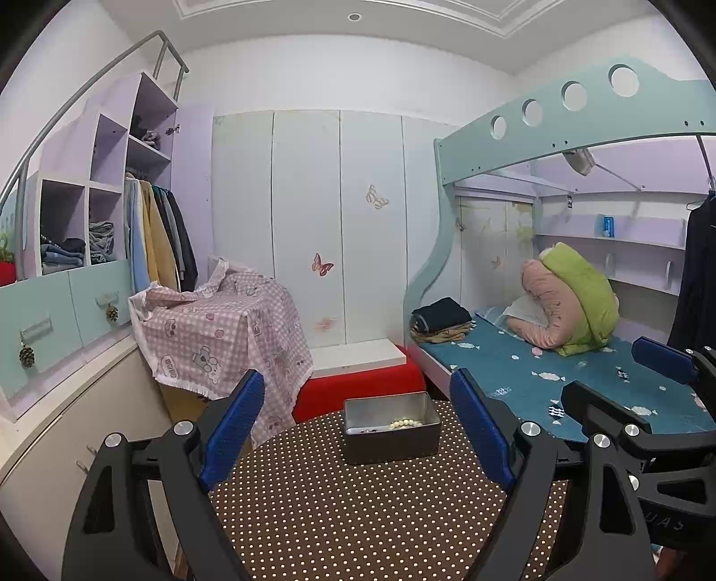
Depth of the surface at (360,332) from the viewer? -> It's roughly 1.734 metres from the lens.
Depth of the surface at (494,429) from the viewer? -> It's roughly 0.073 metres from the lens.
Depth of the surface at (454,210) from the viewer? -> It's roughly 1.671 metres from the lens.
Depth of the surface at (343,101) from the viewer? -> It's roughly 1.413 metres from the lens.
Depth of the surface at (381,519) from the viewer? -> It's roughly 0.267 metres from the lens.
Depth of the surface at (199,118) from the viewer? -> It's roughly 1.165 metres from the lens.
